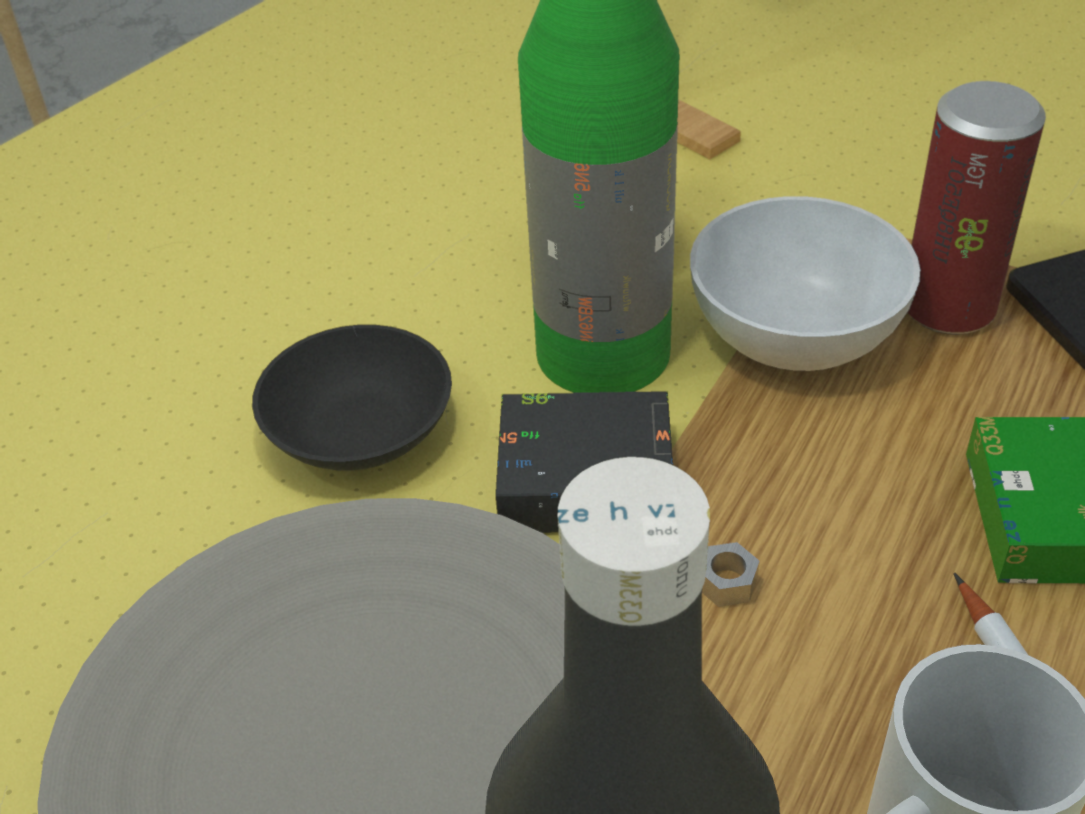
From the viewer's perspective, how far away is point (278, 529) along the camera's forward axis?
0.635m

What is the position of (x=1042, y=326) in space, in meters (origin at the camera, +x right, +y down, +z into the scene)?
(0.280, -0.045, 0.745)

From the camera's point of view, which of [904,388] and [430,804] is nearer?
[430,804]

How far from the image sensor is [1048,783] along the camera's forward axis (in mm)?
505

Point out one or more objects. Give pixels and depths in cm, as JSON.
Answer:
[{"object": "box", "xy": [570, 445], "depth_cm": 65.8}, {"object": "bowl", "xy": [353, 396], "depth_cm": 72.8}]

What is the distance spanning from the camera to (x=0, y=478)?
70.0cm

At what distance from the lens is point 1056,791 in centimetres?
49.9

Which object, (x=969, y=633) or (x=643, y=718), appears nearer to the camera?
(x=643, y=718)

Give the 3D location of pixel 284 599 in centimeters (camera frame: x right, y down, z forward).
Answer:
(-12.1, 9.0, 62.1)

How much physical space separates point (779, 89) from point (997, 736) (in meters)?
0.553

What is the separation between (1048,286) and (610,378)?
25.9 centimetres

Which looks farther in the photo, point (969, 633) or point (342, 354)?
point (342, 354)

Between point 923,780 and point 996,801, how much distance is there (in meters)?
0.105

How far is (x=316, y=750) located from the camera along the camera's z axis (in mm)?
568

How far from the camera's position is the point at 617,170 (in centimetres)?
62.4

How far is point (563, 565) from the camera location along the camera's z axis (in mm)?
268

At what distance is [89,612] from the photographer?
0.634 meters

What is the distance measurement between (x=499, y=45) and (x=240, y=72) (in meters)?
0.196
